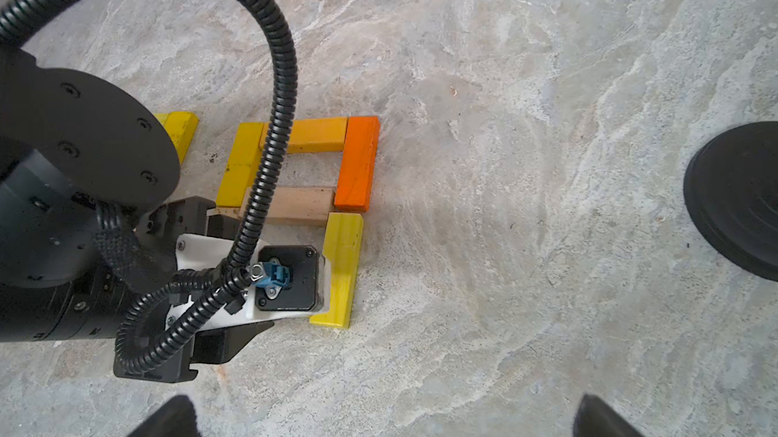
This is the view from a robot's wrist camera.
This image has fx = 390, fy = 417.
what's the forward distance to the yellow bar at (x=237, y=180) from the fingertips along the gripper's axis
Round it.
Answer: 11 inches
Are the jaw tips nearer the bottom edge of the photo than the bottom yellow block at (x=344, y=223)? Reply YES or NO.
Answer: YES
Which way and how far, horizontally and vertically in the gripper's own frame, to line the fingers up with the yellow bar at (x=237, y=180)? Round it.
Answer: 5 inches to the left and 3 inches down
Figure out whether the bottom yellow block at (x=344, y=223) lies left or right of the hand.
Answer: left
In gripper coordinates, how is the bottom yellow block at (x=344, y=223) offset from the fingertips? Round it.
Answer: 1 inch to the left, 3 inches down and 9 inches forward
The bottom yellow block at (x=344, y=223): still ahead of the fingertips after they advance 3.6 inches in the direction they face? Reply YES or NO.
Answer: YES
